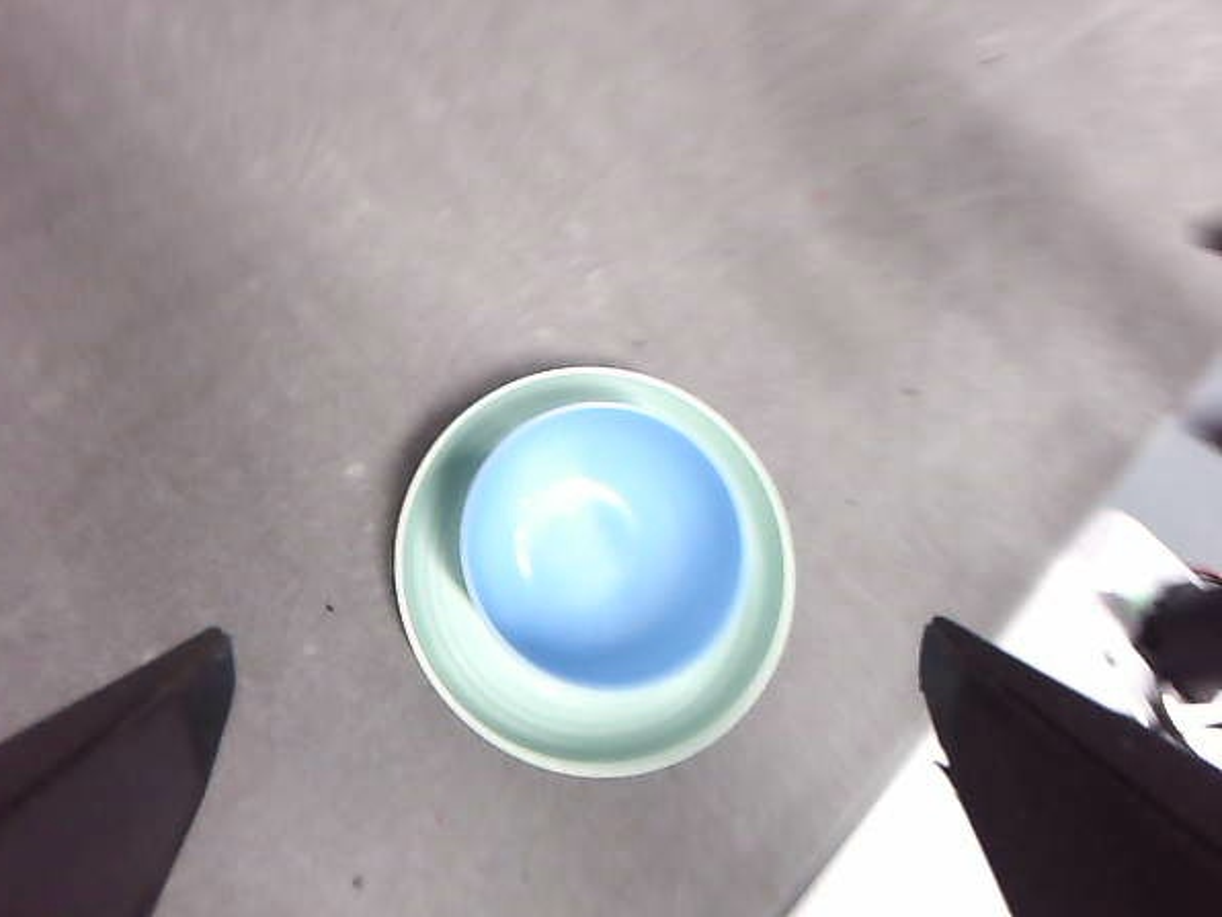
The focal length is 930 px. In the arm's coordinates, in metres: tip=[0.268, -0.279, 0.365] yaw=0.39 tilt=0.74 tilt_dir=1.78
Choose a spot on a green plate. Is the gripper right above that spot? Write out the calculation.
Green plate: at (437, 612)
Where the gripper would land: (463, 750)
Offset right in the picture ≈ -0.016 m
Offset up in the picture ≈ 0.062 m
Picture right, in the arm's axes = (cos(yaw), sin(yaw)) = (cos(0.39), sin(0.39)) = (0.925, 0.380)
Picture up, in the arm's axes = (-sin(yaw), cos(yaw)) = (-0.380, 0.925)
Move = offset right × picture right + offset up × picture up = -0.016 × (0.925, 0.380) + 0.062 × (-0.380, 0.925) = (-0.038, 0.051) m
New position = tip + move = (0.268, -0.279) + (-0.038, 0.051) = (0.230, -0.228) m
Length of the move = √((-0.038)² + 0.051²) = 0.064 m
Lined up (within 0.02 m)? 0.064 ≥ 0.02, so no
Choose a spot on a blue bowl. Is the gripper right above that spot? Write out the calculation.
Blue bowl: at (601, 540)
Where the gripper would land: (463, 750)
Offset right in the picture ≈ 0.065 m
Offset up in the picture ≈ 0.101 m
Picture right, in the arm's axes = (cos(yaw), sin(yaw)) = (cos(0.39), sin(0.39)) = (0.925, 0.380)
Picture up, in the arm's axes = (-sin(yaw), cos(yaw)) = (-0.380, 0.925)
Move = offset right × picture right + offset up × picture up = 0.065 × (0.925, 0.380) + 0.101 × (-0.380, 0.925) = (0.022, 0.118) m
New position = tip + move = (0.268, -0.279) + (0.022, 0.118) = (0.290, -0.161) m
Length of the move = √(0.022² + 0.118²) = 0.120 m
Lined up (within 0.02 m)? 0.120 ≥ 0.02, so no
